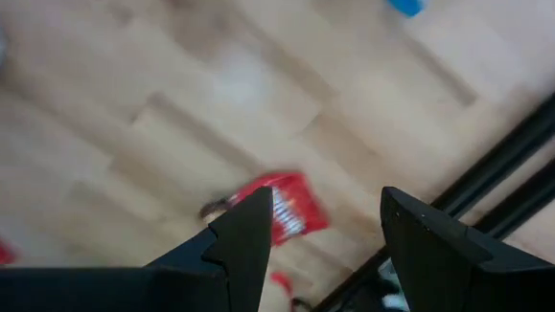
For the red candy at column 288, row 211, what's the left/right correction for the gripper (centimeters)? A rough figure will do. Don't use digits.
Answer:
three centimetres left
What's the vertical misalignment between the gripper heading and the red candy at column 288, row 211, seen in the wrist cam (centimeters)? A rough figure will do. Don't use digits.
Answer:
eleven centimetres down
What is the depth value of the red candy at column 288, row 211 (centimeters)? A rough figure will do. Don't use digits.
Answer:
thirty-one centimetres
